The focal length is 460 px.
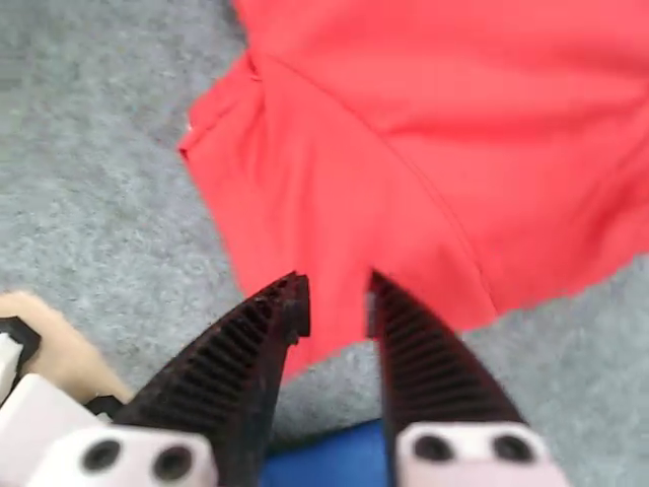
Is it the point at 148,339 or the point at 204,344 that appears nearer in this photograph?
the point at 204,344

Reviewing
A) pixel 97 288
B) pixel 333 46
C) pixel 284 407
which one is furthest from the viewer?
pixel 284 407

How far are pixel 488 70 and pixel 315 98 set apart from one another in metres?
0.064

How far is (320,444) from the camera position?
0.720 feet

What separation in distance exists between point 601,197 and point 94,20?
0.657 ft

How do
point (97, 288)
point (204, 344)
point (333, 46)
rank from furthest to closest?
1. point (97, 288)
2. point (333, 46)
3. point (204, 344)

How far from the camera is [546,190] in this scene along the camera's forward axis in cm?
18.5

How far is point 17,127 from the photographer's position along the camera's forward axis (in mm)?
162

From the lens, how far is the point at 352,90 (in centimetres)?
16.9

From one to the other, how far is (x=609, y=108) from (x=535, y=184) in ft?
0.129

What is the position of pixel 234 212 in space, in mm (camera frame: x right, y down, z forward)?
(-33, -9, 182)

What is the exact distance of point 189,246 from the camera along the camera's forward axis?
0.185 m

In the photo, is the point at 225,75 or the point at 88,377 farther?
the point at 88,377

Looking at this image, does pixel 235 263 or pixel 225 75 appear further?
pixel 235 263

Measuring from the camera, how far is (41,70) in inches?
6.13

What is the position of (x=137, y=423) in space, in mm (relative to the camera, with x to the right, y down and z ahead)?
(-32, 33, 81)

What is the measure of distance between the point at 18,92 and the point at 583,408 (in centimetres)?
29.2

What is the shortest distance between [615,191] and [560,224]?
2.5cm

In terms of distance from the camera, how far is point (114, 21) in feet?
0.501

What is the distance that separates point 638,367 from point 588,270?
0.260 feet

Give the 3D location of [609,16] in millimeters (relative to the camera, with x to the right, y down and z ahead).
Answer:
(105, -80, 166)

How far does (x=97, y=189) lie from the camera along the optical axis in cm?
17.3

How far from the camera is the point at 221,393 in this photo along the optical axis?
3.51 inches
